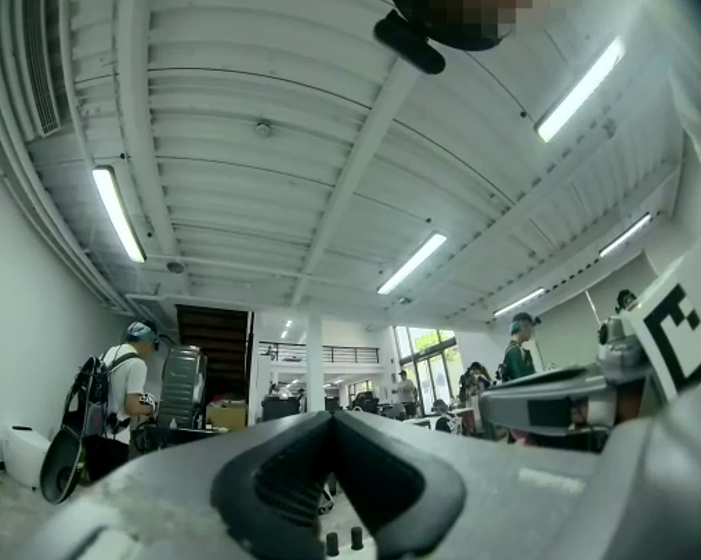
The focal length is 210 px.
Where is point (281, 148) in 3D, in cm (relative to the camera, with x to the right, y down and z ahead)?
(-51.4, -104.6, 147.7)

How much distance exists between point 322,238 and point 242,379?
11.388ft

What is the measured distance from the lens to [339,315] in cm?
357.8

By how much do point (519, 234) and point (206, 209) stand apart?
12.518ft

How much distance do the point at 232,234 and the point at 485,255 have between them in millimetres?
3392

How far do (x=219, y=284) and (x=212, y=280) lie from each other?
0.455ft

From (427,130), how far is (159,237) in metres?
2.697

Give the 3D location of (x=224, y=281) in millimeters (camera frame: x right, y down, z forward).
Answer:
(-1835, -14, 2756)

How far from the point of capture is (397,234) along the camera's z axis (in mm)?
2428

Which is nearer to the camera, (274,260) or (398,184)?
(398,184)

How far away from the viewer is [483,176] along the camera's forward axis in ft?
6.016

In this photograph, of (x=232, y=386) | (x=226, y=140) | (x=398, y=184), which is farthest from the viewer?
(x=232, y=386)

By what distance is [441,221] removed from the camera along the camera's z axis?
231.4 centimetres

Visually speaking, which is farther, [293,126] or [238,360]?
[238,360]

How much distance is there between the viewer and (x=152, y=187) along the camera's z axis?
4.313 ft

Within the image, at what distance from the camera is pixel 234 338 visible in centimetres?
336.8

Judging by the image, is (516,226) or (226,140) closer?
(226,140)

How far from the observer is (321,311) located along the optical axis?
11.306 feet

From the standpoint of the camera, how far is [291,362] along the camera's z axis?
4.697m

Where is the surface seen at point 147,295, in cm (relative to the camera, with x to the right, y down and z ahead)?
(-302.2, 14.0, 231.3)

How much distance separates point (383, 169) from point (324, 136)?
57.4 centimetres

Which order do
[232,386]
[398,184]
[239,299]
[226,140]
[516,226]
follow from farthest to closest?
[232,386] → [239,299] → [516,226] → [398,184] → [226,140]

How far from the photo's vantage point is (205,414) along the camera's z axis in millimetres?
1873
